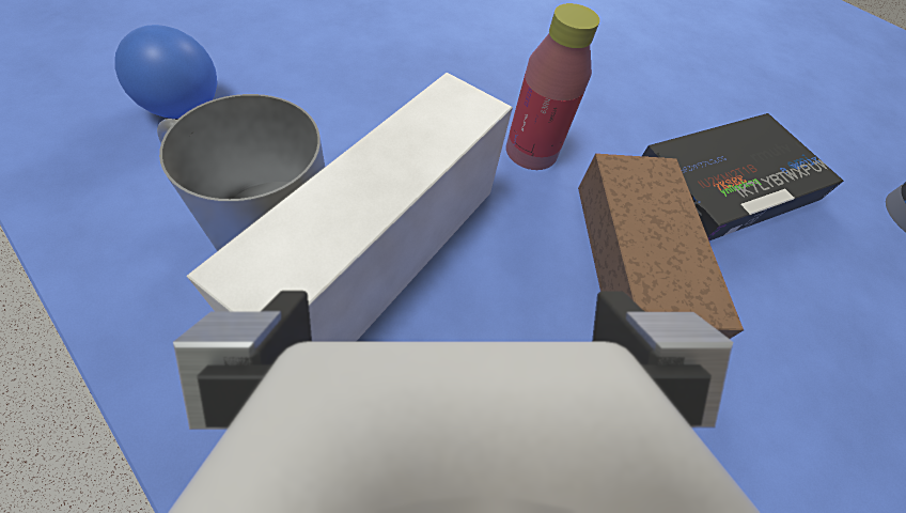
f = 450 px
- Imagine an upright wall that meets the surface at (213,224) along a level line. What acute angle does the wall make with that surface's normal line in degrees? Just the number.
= 89
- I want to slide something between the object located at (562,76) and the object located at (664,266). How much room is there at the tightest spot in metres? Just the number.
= 0.030
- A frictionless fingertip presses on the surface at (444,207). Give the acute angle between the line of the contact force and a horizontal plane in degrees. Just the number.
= 0
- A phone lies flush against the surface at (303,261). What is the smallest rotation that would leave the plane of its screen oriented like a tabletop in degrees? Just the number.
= 0
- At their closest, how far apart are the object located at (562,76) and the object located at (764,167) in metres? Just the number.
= 0.069
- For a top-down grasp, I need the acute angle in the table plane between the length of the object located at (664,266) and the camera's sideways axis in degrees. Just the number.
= 89
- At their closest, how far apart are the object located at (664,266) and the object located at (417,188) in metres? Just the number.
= 0.074
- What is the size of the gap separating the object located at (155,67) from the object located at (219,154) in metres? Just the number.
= 0.058
